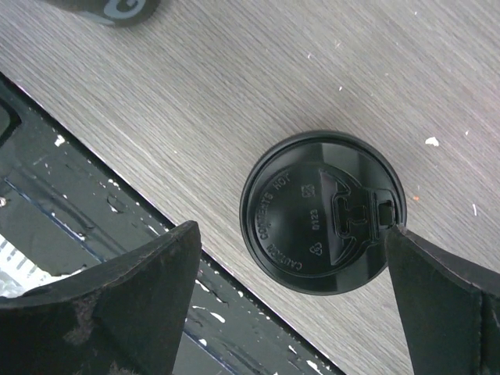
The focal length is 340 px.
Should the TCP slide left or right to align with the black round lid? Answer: right
